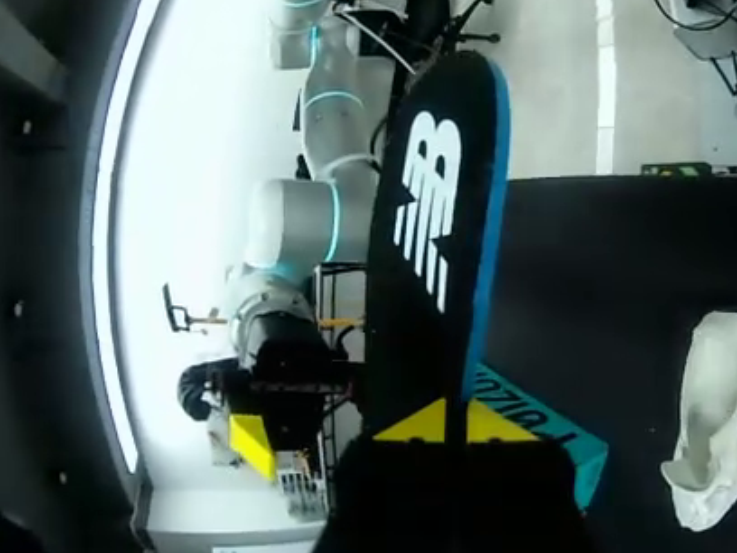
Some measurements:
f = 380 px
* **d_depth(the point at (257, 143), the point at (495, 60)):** 0.9 metres
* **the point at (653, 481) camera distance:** 0.4 metres
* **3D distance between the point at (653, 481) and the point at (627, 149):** 1.2 metres
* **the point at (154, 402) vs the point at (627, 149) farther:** the point at (154, 402)
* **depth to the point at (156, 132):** 2.6 metres
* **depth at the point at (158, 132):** 2.6 metres
